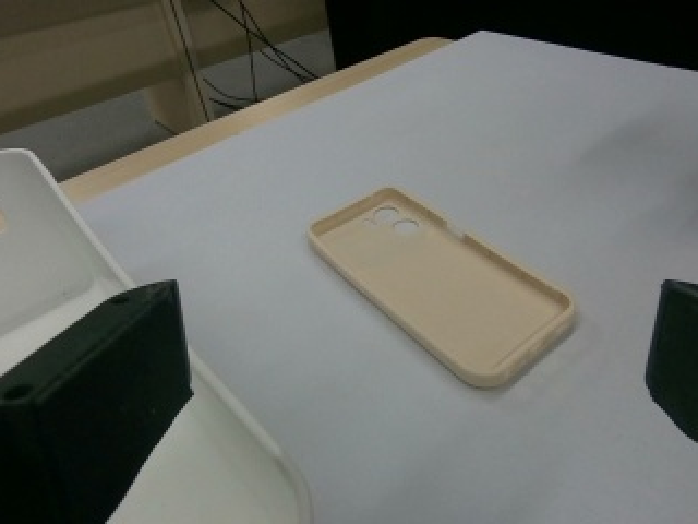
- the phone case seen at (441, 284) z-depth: 28.6 cm.
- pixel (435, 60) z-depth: 58.6 cm.
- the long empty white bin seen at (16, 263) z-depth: 28.9 cm.
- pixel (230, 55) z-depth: 174.1 cm.
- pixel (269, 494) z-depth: 19.9 cm.
